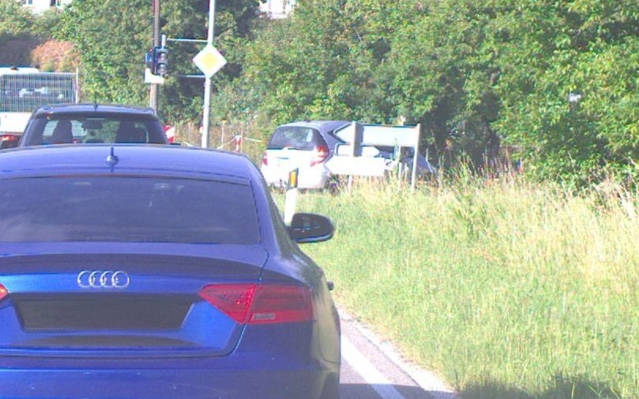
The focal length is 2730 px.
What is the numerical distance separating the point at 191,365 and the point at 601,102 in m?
21.8

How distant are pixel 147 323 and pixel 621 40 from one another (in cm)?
2182

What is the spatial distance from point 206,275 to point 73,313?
0.50 metres

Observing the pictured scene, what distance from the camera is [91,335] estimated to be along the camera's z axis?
31.5 ft

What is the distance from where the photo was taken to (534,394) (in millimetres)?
14333

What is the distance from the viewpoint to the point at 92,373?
9.68 m

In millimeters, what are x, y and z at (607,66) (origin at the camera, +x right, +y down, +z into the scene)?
(3189, -1468, 30375)

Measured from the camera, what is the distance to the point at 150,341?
9712 millimetres

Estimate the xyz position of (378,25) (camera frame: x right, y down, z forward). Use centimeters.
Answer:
(148, -438, 6904)

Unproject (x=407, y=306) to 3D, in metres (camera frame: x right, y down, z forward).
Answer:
(0.64, 0.78, 20.06)

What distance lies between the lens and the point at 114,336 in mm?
9839

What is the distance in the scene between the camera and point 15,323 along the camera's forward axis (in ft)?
31.9

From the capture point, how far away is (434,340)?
58.1 ft

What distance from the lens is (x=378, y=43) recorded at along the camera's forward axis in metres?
62.5

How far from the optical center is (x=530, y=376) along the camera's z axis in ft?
49.8
